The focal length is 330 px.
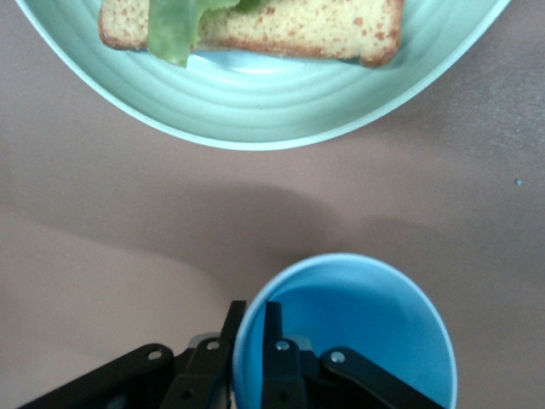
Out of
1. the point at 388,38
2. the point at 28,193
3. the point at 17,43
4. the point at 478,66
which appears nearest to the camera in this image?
the point at 388,38

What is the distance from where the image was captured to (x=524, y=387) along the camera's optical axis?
0.20 m

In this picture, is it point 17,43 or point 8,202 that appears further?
point 8,202

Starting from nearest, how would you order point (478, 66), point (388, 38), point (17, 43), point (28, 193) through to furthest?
point (388, 38)
point (478, 66)
point (17, 43)
point (28, 193)

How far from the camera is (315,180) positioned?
16.5 cm

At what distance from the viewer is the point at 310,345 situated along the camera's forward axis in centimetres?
14.5

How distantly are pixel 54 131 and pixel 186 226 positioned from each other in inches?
3.45

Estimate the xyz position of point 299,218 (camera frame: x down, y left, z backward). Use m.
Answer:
(0.005, -0.013, -0.175)

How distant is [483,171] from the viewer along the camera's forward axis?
15.0 centimetres

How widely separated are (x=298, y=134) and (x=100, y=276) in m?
0.17

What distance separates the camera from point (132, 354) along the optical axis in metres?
0.11

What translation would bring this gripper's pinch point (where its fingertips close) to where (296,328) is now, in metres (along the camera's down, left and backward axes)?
(0.009, -0.023, -0.031)

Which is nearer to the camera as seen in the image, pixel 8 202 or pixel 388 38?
pixel 388 38

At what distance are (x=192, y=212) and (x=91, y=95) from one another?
0.08 meters

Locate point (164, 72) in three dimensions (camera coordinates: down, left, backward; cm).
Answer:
(-6.1, 5.0, -14.8)

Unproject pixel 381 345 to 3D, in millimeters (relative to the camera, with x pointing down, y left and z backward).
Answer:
(71, -55, -171)

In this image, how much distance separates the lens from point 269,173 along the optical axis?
0.549 feet

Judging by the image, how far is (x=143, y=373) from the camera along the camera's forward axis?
102 mm

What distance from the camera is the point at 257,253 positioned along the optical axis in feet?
0.62

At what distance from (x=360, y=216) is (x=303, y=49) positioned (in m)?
0.09

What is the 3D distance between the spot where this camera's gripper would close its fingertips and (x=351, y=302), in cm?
5.6

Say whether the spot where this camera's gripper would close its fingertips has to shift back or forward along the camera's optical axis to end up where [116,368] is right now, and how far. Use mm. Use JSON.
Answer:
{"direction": "back", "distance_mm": 61}

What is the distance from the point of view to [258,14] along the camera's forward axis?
4.63 inches

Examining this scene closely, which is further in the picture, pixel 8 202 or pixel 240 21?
pixel 8 202

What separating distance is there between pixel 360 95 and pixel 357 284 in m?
0.09

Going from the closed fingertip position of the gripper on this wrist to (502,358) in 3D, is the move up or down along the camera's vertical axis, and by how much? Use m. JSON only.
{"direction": "down", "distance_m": 0.025}

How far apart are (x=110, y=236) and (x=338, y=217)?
13.8 cm
